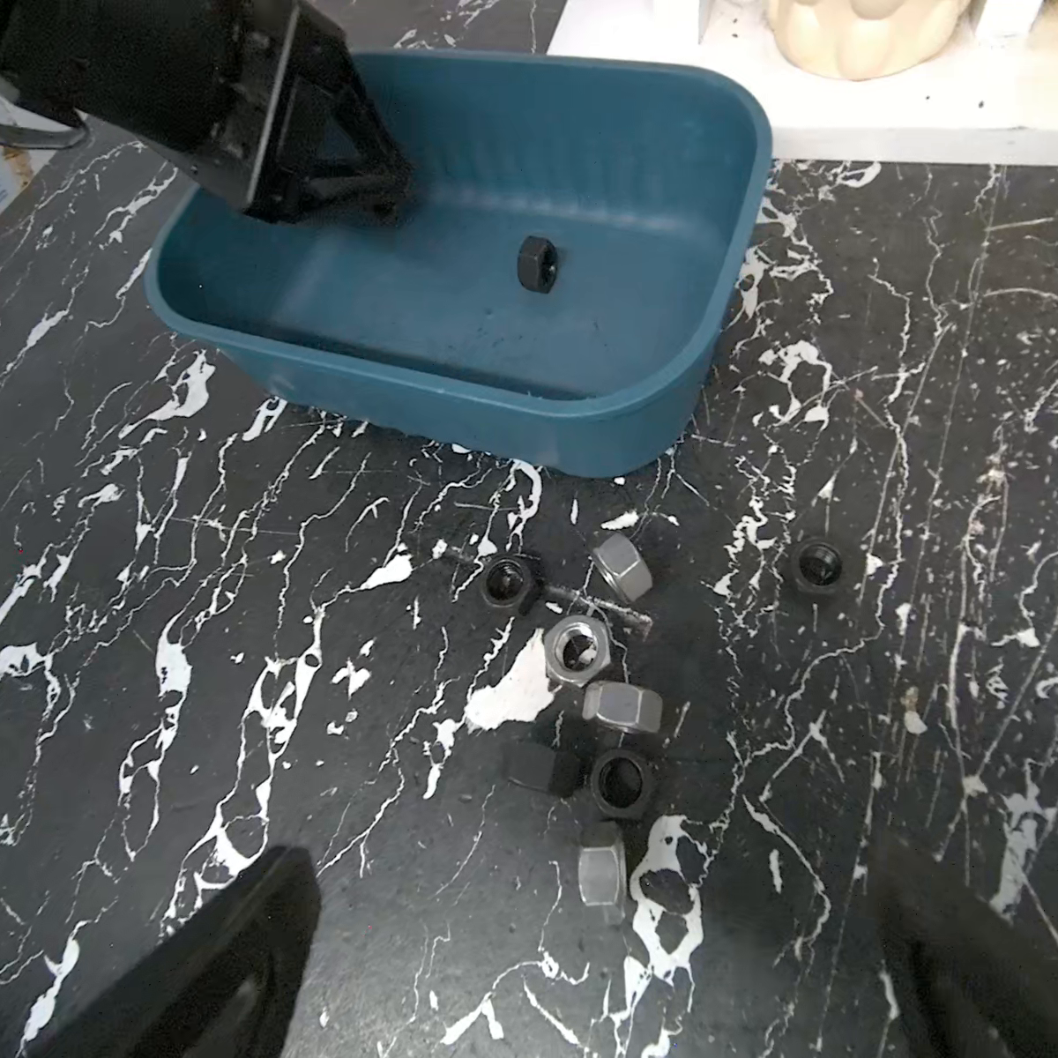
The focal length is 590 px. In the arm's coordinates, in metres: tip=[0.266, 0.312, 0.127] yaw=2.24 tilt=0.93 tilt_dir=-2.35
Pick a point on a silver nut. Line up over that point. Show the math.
Silver nut: pixel (599, 873)
Going straight down, the gripper lands at: (653, 860)
Gap right in the image ≈ -0.015 m
Gap up in the image ≈ -0.002 m
Image right, in the arm's axes = (cos(yaw), sin(yaw)) = (cos(2.24), sin(2.24)) = (-0.620, 0.784)
Image up, in the arm's axes = (-sin(yaw), cos(yaw)) = (-0.784, -0.620)
Move = gap right × image right + gap up × image up = -0.015 × (-0.620, 0.784) + (-0.002) × (-0.784, -0.620) = (0.011, -0.011) m
Target = tip + move = (0.266, 0.312) + (0.011, -0.011) = (0.277, 0.301) m
Distance to move = √(0.011² + (-0.011)²) = 0.016 m
Already lined up (within 0.02 m)? 0.016 < 0.02, so yes
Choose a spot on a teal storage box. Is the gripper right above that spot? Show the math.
Teal storage box: pixel (468, 413)
Going straight down, the gripper lands at: (653, 860)
Gap right in the image ≈ -0.057 m
Gap up in the image ≈ 0.132 m
Image right, in the arm's axes = (cos(yaw), sin(yaw)) = (cos(2.24), sin(2.24)) = (-0.620, 0.784)
Image up, in the arm's axes = (-sin(yaw), cos(yaw)) = (-0.784, -0.620)
Move = gap right × image right + gap up × image up = -0.057 × (-0.620, 0.784) + 0.132 × (-0.784, -0.620) = (-0.068, -0.127) m
Target = tip + move = (0.266, 0.312) + (-0.068, -0.127) = (0.198, 0.185) m
Distance to move = √((-0.068)² + (-0.127)²) = 0.144 m
Lined up (within 0.02 m)? 0.144 ≥ 0.02, so no
